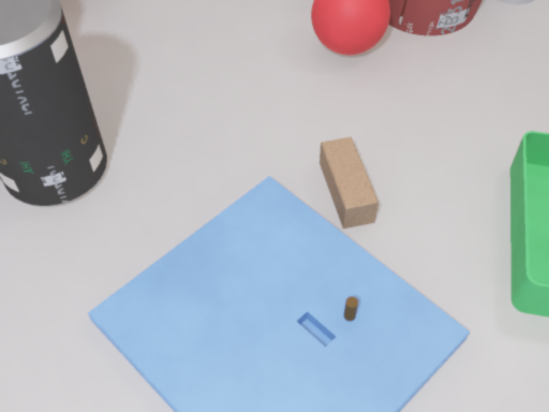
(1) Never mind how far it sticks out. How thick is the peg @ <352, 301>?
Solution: 7 mm
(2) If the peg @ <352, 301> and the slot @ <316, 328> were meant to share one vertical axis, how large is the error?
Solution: 20 mm
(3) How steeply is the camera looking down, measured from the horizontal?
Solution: 52 degrees
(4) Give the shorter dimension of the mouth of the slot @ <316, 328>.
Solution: 8 mm
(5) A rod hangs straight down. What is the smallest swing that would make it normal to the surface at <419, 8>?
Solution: 83 degrees
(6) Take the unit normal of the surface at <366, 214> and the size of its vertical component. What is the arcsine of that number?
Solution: 0 degrees
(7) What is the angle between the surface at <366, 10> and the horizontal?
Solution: 50 degrees
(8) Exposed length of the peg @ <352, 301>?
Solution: 15 mm
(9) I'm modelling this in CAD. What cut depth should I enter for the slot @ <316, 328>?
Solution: 8 mm
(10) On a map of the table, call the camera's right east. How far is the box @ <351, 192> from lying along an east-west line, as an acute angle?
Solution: 77 degrees
